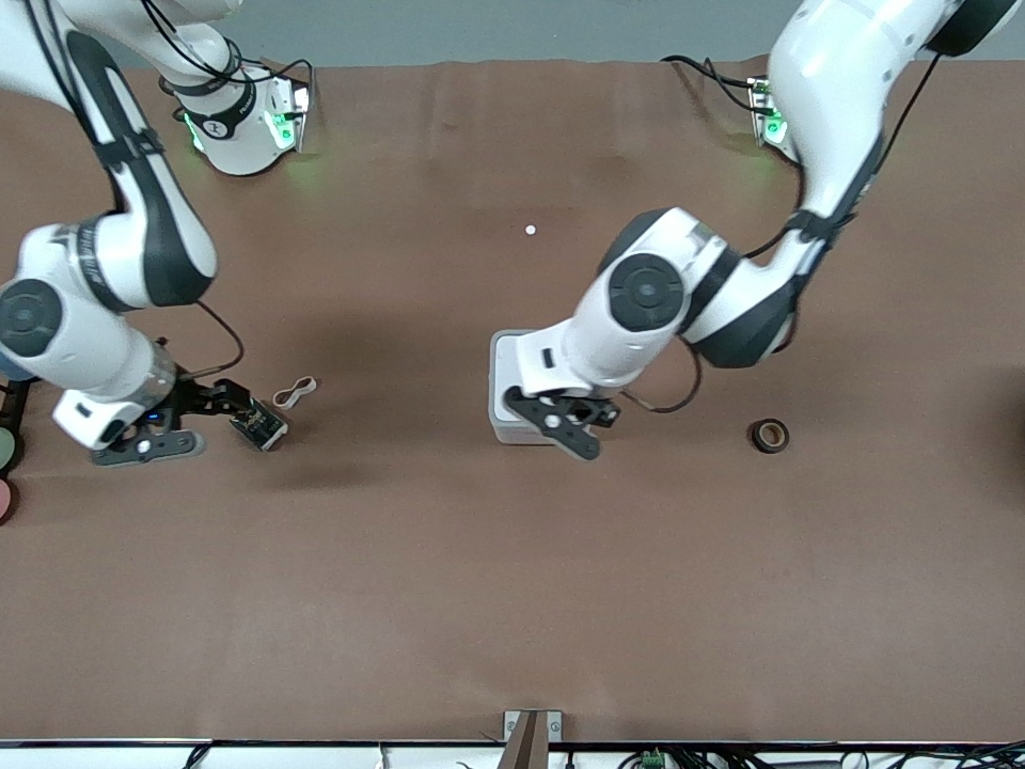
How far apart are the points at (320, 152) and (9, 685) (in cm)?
98.6
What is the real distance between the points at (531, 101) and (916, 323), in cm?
79.1
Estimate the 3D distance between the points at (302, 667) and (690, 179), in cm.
103.1
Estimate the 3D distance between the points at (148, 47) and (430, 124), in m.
0.478
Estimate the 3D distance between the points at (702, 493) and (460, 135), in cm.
78.1
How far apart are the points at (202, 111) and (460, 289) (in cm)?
51.6
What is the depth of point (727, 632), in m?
1.005
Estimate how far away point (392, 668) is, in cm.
99.9
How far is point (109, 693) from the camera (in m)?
0.994
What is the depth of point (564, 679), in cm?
98.1
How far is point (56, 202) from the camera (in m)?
1.302
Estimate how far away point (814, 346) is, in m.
1.163
